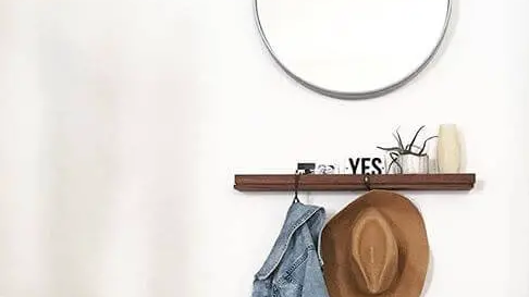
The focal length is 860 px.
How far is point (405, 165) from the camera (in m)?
2.238
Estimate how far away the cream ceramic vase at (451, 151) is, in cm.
223.2
